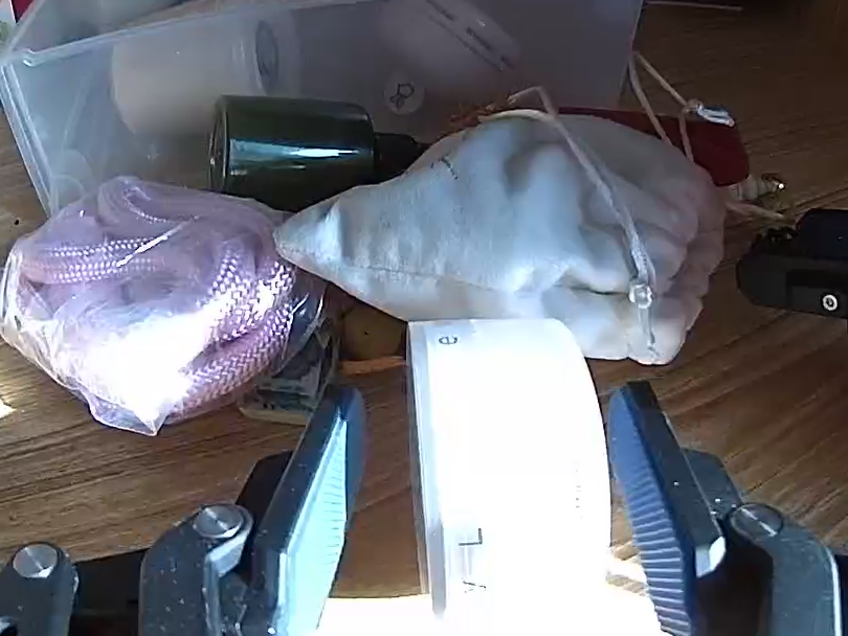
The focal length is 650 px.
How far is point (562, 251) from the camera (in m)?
0.15
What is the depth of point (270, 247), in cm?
16.2
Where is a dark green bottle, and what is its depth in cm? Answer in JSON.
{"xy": [292, 152], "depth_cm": 19.8}
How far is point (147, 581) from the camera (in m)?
0.06
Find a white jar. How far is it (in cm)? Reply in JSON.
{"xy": [507, 460], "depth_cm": 10.7}
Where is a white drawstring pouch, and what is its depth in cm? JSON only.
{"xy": [522, 230], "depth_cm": 15.5}
